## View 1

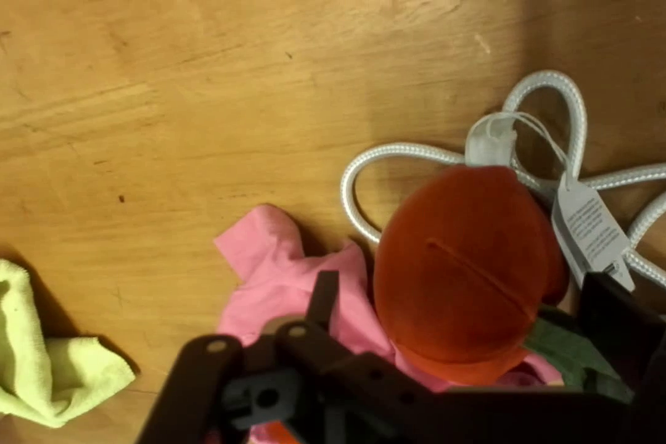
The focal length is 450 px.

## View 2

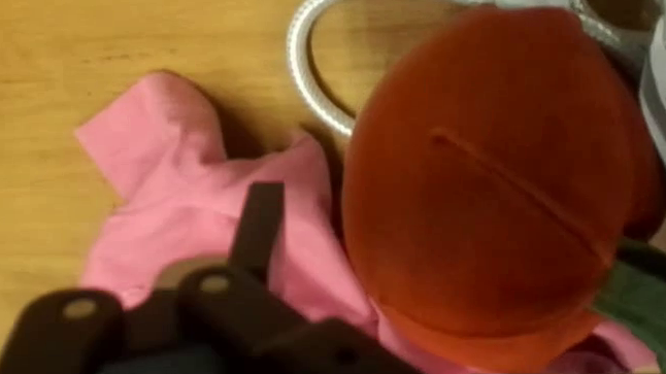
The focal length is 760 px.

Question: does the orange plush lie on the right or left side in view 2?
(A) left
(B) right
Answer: B

